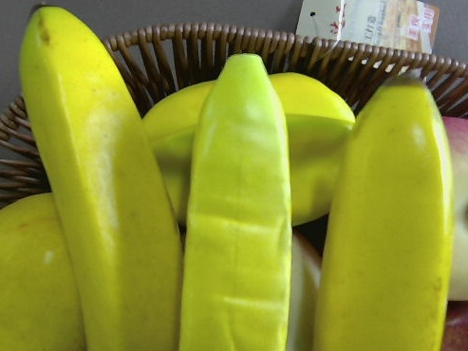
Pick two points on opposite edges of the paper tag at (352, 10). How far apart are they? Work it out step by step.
Actual span ~ 7.2 cm
Edge pixels: (303, 4), (436, 21)
Span in pixels = sqrt((436 - 303)**2 + (21 - 4)**2) = 134 px
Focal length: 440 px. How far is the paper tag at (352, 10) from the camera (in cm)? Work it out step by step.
Depth = focal length * actual span / span in pixels = 440 * 7.2 / 134 = 23.6 cm
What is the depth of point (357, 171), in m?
0.146
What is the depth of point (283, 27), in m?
0.233
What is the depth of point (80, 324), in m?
0.167
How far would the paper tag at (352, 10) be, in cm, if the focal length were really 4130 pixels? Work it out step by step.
Depth = focal length * actual span / span in pixels = 4130 * 7.2 / 134 = 221.9 cm
